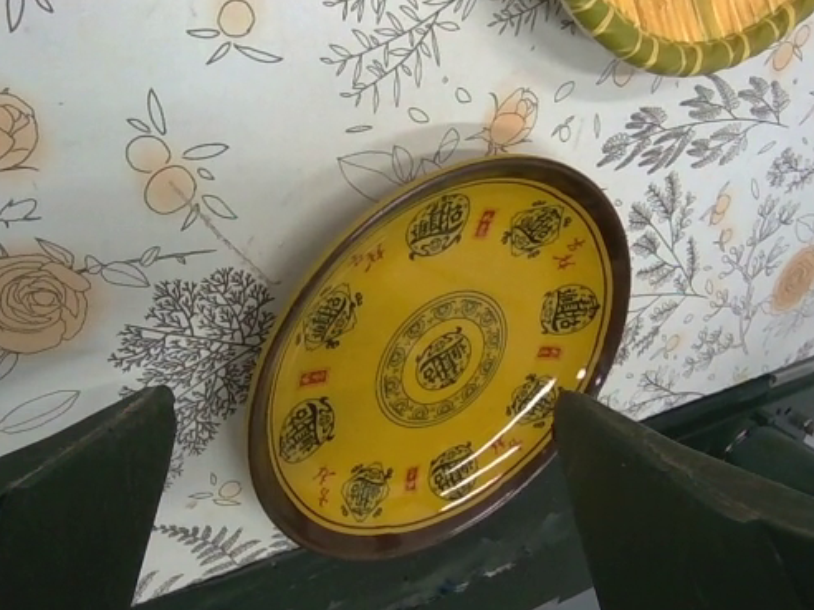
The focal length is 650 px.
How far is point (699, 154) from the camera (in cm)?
25.2
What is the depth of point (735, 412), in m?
0.384
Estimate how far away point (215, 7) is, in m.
0.141
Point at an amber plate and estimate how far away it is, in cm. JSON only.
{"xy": [421, 357], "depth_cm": 22.1}
